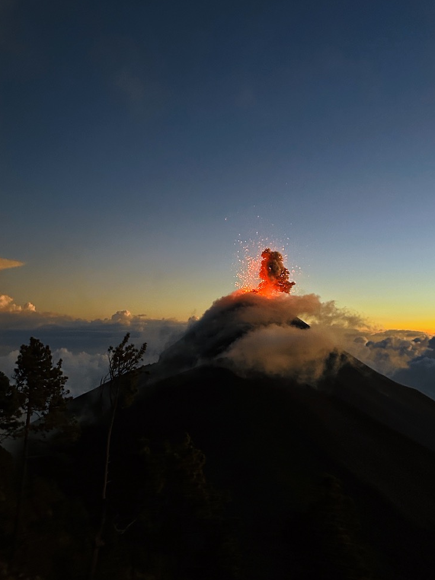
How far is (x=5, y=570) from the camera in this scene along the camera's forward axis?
18263 mm

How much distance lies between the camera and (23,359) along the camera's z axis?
32193mm

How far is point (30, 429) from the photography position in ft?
97.6

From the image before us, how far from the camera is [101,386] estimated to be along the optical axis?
29075mm

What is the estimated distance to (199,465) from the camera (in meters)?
39.9

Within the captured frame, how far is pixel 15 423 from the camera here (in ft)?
101

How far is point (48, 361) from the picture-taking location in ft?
107

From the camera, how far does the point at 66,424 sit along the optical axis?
30.7 m
